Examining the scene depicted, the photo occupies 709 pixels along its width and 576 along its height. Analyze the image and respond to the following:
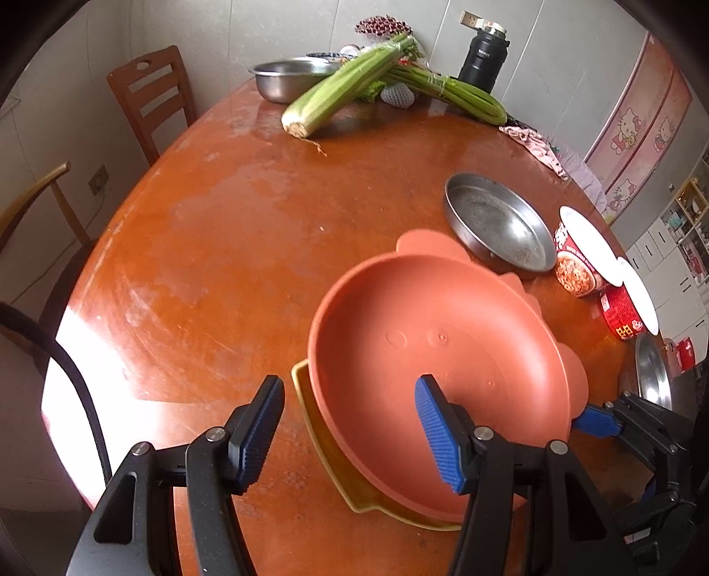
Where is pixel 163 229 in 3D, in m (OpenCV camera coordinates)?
(-0.160, -0.067, 0.184)

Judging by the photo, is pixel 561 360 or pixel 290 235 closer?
pixel 561 360

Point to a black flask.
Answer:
(483, 58)

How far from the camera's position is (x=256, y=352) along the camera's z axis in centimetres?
15.0

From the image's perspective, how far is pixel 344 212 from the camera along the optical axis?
22.1 centimetres

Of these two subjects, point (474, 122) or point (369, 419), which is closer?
point (369, 419)

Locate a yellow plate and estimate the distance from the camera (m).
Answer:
(337, 465), 0.111 m

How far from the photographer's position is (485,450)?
67mm

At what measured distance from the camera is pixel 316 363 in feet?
0.38

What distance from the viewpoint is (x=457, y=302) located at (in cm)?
15.5

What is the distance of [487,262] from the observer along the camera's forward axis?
0.21m

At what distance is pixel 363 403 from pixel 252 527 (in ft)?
0.30

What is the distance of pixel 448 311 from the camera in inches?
6.10

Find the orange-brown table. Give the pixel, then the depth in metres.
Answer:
[244,243], 0.188 metres

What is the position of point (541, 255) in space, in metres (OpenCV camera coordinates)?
(0.205, -0.057, 0.238)

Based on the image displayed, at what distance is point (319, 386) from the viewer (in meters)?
0.11

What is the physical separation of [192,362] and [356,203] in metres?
0.18

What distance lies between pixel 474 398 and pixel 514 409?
0.03 meters

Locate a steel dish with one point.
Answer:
[652,372]

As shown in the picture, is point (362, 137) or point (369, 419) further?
point (362, 137)

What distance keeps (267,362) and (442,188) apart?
25.5 centimetres

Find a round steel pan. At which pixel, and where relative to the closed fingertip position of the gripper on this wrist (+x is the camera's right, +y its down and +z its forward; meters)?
[496, 221], offset (0.158, -0.129, 0.125)

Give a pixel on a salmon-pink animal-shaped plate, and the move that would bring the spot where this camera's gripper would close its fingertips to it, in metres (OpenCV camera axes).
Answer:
(442,346), offset (0.052, -0.013, 0.016)
